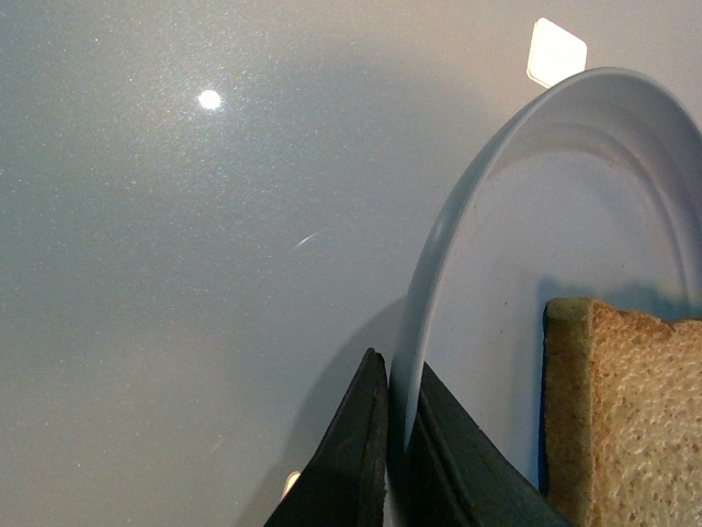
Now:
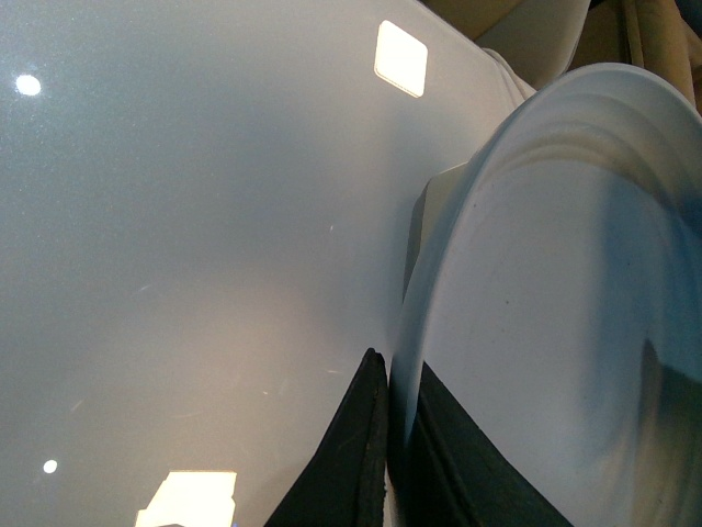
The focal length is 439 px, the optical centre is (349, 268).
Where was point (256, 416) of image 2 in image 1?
out of view
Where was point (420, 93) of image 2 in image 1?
out of view
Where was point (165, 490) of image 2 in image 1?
out of view
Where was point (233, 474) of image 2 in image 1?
out of view
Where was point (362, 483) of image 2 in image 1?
on the gripper
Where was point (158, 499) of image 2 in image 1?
out of view
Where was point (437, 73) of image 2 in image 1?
out of view
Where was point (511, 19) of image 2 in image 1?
out of view
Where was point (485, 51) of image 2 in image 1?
out of view
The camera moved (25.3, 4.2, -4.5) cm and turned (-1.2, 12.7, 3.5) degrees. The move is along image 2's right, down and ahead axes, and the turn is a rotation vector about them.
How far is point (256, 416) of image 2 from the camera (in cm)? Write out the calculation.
Match in image 1: out of view, so can't triangulate
Estimated depth ≈ 36.9 cm
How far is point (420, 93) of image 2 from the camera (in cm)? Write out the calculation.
Match in image 1: out of view, so can't triangulate
Estimated depth ≈ 55.0 cm
